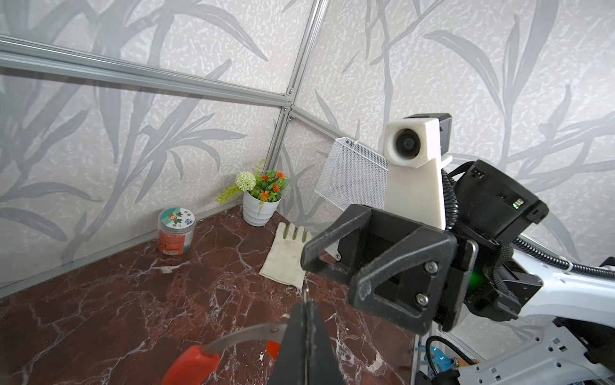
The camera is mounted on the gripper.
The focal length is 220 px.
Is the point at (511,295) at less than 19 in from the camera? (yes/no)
yes
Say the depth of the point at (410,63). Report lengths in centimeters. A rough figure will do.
about 60 cm
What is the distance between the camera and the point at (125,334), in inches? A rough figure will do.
about 16 in
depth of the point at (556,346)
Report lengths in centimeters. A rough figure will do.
about 33 cm
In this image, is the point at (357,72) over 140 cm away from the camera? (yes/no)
no
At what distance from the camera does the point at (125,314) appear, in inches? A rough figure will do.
about 17 in
